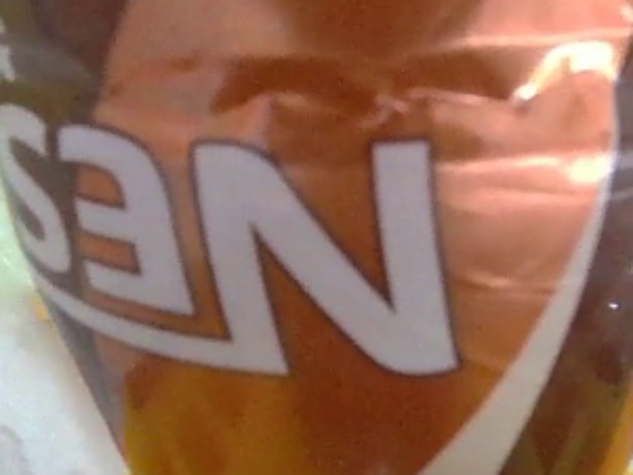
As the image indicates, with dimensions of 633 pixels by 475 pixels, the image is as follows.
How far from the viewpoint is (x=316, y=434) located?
0.183 feet

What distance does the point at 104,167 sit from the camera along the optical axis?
54mm

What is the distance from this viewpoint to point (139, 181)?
0.05 metres

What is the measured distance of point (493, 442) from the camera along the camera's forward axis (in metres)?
0.06

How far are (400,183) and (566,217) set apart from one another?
0.01 meters

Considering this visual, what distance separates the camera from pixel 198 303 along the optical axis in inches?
2.14

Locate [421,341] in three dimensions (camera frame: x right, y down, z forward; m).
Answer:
(0.007, 0.007, 0.053)

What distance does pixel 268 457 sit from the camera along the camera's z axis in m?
0.06

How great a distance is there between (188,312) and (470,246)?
1.9cm

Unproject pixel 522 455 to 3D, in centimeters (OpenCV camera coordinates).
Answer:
(1.4, 1.5, 5.7)

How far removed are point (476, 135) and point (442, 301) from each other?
11 mm

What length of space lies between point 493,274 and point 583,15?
1.7cm

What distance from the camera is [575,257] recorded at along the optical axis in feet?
0.17

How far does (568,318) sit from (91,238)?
0.03 meters

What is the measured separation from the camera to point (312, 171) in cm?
4.9

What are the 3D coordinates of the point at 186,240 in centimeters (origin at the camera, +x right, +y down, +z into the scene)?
(-0.8, 0.0, 5.3)

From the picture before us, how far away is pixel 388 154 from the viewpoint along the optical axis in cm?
4.9
